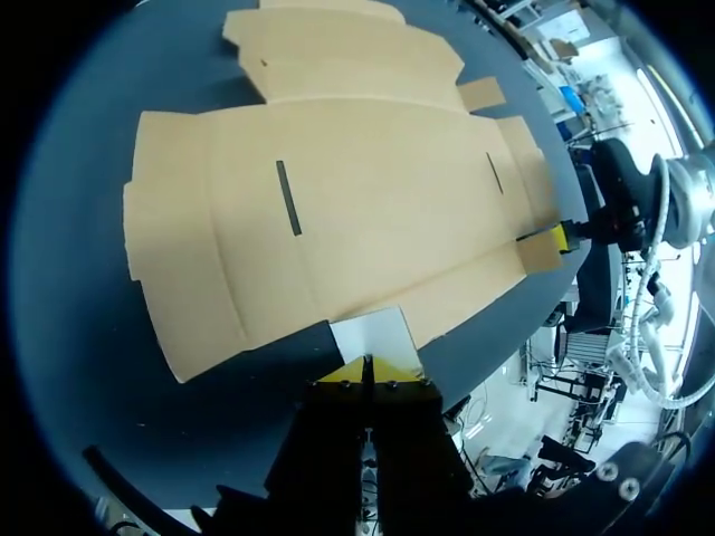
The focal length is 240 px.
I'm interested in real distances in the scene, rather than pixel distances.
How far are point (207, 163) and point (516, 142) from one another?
0.969 ft

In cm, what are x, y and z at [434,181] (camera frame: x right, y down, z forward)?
(4.8, -6.9, 15.6)

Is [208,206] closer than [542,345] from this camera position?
Yes

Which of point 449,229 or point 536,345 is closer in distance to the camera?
point 449,229

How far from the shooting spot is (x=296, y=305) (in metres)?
0.115

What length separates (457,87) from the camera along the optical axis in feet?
0.597

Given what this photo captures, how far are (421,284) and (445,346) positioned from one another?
4.9 centimetres

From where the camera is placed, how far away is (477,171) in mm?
179

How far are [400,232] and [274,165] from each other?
85 millimetres

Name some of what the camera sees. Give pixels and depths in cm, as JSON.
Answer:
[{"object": "dark slit", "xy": [289, 198], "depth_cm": 11.5}]

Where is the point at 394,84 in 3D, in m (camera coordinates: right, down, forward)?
(0.023, -0.163, 0.149)

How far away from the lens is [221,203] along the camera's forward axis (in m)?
0.100

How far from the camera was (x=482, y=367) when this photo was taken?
17.1cm

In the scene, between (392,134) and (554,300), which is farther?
(554,300)

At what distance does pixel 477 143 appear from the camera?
0.185 m

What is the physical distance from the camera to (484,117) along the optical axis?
0.649 feet

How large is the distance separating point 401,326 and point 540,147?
1.271 feet

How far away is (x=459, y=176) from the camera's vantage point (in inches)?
6.62
